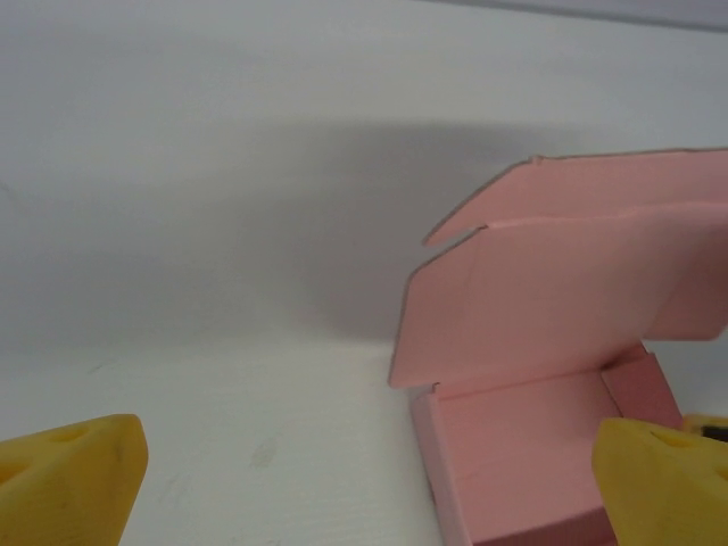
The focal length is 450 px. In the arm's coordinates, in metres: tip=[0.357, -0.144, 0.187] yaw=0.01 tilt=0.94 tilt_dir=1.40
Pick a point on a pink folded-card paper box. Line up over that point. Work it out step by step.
Pink folded-card paper box: at (587, 256)
Where the gripper would land: (292, 471)
Offset right in the image ≈ 0.111 m
Offset up in the image ≈ 0.084 m
Image right, in the arm's axes = (cos(yaw), sin(yaw)) = (cos(0.01), sin(0.01)) = (1.000, 0.010)
Image up, in the arm's axes = (-sin(yaw), cos(yaw)) = (-0.010, 1.000)
Move = offset right · image right + offset up · image up = 0.111 · (1.000, 0.010) + 0.084 · (-0.010, 1.000) = (0.110, 0.085) m
Target = tip + move = (0.357, -0.144) + (0.110, 0.085) = (0.467, -0.059) m
Length of the move = √(0.110² + 0.085²) = 0.139 m
Lined up before the move (within 0.02 m)? 0.139 ≥ 0.02, so no
